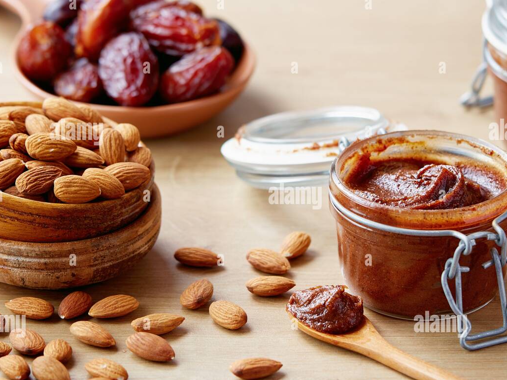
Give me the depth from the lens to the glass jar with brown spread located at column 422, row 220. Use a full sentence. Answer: The range from the camera to the glass jar with brown spread located at column 422, row 220 is 49.6 cm.
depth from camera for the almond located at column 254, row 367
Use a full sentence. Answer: The distance from the camera to the almond located at column 254, row 367 comes out to 49.3 cm.
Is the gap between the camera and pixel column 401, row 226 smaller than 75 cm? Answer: yes
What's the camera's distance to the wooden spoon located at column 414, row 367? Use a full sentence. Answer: The camera sees the wooden spoon located at column 414, row 367 at a depth of 49.2 cm.
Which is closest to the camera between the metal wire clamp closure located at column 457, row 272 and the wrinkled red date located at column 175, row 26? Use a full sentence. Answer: Between the metal wire clamp closure located at column 457, row 272 and the wrinkled red date located at column 175, row 26, the one that comes first in depth is the metal wire clamp closure.
